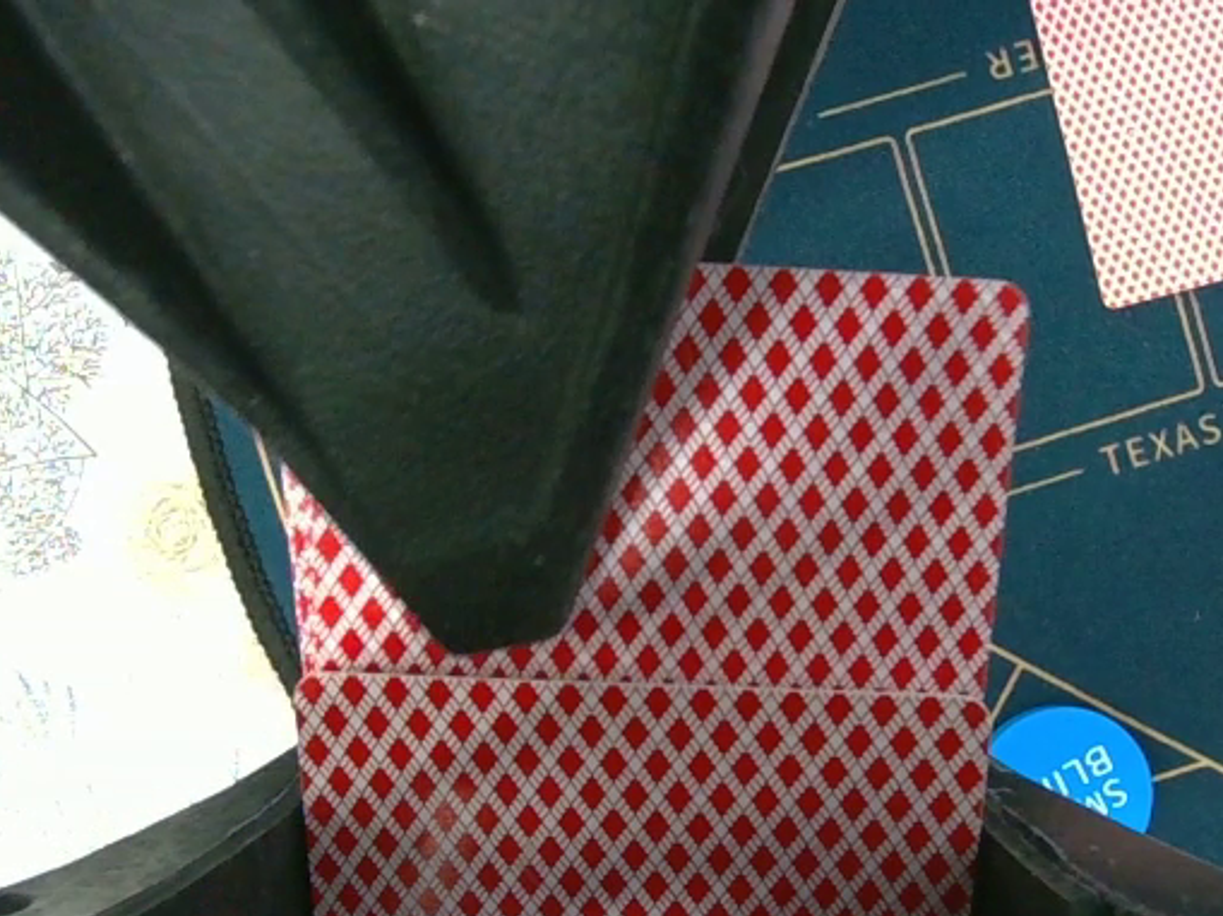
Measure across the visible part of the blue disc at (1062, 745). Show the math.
Actual size ≈ 4.3 cm
Edge pixels: (1010, 721), (1152, 788)
Size in the image = √((1152 − 1010)² + (788 − 721)²) = 157 px
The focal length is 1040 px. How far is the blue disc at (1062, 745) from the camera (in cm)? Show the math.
Distance = focal length × actual size ÷ size in the image = 1040 × 4.3 ÷ 157 = 28.5 cm
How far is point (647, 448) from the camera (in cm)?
9.3
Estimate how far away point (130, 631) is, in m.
0.273
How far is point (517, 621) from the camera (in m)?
0.088
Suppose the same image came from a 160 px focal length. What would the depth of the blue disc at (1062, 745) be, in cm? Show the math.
Distance = focal length × actual size ÷ size in the image = 160 × 4.3 ÷ 157 = 4.4 cm
